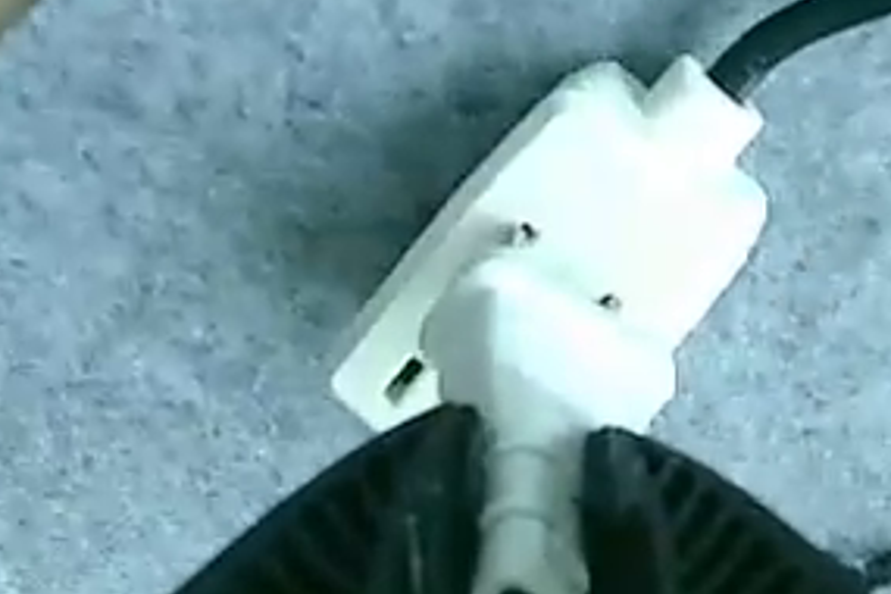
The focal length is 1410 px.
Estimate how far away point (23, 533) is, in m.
0.196
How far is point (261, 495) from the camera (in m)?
0.192
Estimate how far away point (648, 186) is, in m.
0.144
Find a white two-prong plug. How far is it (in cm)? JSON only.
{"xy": [558, 279], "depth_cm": 14.5}
